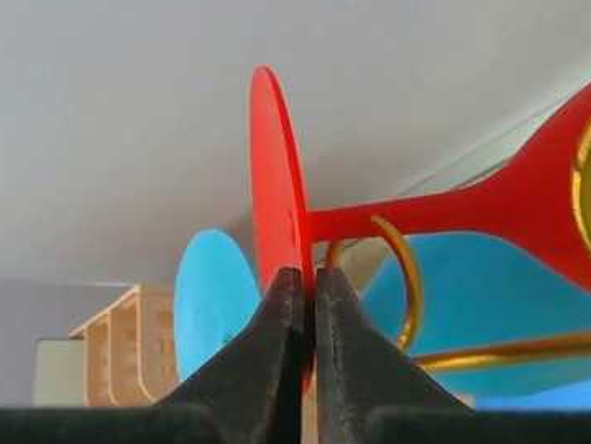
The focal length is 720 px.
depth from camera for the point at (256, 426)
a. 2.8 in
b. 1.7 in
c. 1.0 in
a. 2.8 in
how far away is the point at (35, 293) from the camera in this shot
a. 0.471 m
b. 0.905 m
b. 0.905 m
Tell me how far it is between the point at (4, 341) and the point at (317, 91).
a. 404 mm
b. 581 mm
b. 581 mm
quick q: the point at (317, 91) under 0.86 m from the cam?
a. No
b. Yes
b. Yes
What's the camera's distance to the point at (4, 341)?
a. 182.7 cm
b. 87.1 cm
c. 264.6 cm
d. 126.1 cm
b. 87.1 cm
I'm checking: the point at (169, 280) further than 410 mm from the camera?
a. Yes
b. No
a. Yes
